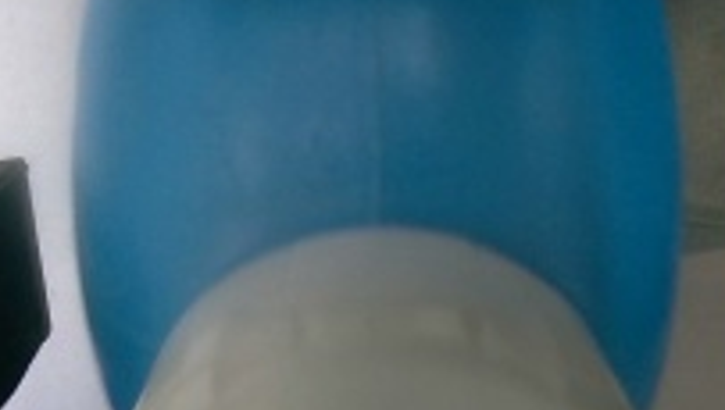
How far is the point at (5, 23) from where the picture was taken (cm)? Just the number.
24.6

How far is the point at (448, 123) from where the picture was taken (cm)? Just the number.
10.2

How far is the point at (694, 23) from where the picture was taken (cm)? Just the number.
37.0

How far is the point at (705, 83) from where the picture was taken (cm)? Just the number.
36.7

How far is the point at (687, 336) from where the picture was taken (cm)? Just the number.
106.2

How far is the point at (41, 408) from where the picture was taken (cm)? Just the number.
30.4

